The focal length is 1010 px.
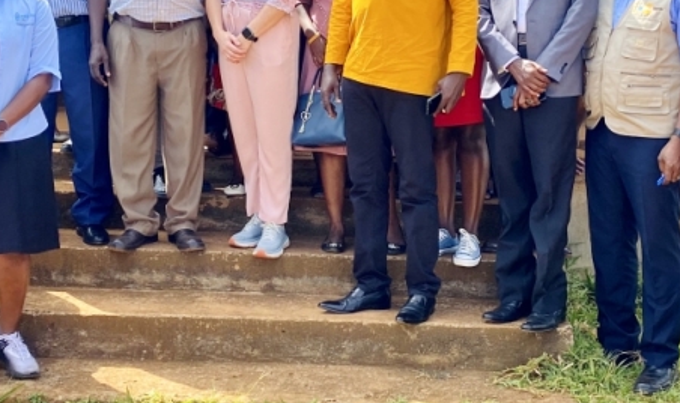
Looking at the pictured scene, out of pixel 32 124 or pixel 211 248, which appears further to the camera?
pixel 211 248

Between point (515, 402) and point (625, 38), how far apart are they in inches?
57.1

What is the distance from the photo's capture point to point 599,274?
424 centimetres

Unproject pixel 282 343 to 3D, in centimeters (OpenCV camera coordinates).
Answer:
(-24, 59, 423)

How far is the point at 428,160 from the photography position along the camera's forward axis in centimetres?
411

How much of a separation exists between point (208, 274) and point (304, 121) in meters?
0.83

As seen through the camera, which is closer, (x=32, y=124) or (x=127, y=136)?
(x=32, y=124)

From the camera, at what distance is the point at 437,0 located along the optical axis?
4.03 m

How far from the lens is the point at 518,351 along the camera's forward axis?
13.8 feet

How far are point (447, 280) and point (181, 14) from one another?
5.54 feet

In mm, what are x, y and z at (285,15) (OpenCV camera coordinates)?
(-238, -808, 4369)

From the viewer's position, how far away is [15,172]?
12.3 ft

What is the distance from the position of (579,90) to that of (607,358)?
1108 mm

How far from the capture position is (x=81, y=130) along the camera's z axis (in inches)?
180

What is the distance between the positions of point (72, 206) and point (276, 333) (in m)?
1.26

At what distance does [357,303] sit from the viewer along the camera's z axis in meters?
4.29

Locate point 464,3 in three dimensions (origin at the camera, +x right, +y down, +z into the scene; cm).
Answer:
(49, -78, 400)

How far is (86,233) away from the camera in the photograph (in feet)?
15.4

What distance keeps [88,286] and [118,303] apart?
309mm

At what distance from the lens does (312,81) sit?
181 inches
